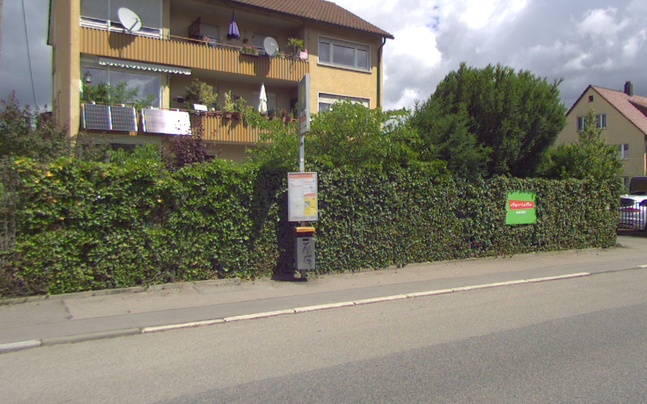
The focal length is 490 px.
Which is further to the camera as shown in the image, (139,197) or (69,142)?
(69,142)

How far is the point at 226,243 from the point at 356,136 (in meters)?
3.79

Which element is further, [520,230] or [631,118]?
[631,118]

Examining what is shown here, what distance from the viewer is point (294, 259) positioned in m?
8.56

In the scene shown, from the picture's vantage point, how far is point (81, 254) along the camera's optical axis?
7357mm

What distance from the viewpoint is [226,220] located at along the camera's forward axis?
8403mm

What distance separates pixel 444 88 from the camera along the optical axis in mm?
12984

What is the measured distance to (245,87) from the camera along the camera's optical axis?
22.5m

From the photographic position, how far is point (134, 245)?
25.0 feet

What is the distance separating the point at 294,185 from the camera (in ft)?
28.8

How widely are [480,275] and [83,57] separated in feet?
51.6

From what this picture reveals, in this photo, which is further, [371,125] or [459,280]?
[371,125]

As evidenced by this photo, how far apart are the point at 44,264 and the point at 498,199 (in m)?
9.76

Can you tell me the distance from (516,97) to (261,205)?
7320 mm

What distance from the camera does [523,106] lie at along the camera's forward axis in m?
12.2

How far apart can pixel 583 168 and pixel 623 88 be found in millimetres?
41094

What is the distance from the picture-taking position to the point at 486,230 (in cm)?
1191

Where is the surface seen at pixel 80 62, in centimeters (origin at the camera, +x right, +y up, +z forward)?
(-883, 486, 1767)

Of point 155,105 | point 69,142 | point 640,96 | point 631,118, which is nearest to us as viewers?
point 69,142

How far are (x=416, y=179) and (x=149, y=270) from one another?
563 cm

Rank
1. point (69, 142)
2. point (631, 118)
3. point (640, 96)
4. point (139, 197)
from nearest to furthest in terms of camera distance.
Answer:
point (139, 197), point (69, 142), point (631, 118), point (640, 96)

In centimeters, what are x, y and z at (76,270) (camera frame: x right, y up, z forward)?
(-361, -96, 721)

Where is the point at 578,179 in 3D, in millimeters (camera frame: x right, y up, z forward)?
(7121, 615, 13724)
